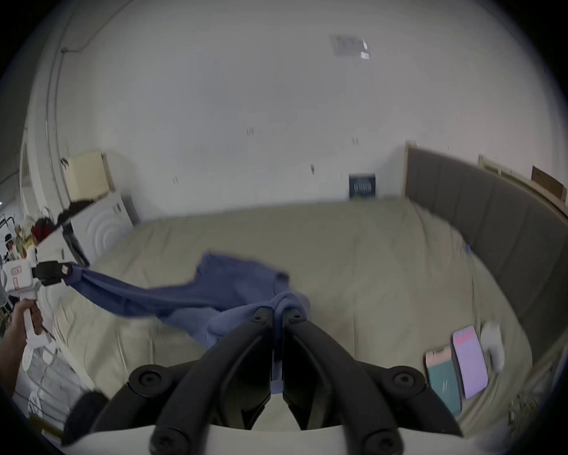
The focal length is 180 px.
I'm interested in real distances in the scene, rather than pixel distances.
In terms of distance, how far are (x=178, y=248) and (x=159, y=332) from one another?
17.90 inches

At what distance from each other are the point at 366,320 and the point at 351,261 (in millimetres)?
206

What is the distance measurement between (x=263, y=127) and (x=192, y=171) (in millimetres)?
575

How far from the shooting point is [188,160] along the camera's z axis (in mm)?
1068

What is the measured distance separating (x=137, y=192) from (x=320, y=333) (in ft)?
5.877

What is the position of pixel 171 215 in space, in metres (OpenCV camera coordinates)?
(-0.932, -0.103, 1.290)

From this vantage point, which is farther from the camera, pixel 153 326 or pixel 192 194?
pixel 192 194

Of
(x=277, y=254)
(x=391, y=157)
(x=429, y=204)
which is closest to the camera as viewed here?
(x=277, y=254)

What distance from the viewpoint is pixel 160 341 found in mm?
322

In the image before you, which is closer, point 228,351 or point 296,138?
point 228,351

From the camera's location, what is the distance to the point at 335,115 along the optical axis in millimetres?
873

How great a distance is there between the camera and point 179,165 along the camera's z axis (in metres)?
1.085

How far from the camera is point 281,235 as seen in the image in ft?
2.343

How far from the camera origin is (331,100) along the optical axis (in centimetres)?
83.0

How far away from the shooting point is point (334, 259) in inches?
21.09

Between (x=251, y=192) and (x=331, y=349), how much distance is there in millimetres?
1140

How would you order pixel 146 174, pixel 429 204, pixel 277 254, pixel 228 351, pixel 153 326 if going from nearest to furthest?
pixel 228 351
pixel 153 326
pixel 277 254
pixel 429 204
pixel 146 174

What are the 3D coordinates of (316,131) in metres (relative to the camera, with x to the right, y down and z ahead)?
(0.191, -0.558, 0.929)

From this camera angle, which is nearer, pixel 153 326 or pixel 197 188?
pixel 153 326

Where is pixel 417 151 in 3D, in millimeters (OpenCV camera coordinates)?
(711, -407, 720)

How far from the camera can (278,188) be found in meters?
1.117

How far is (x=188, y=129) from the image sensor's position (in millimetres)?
964

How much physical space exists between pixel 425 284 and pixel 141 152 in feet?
5.990
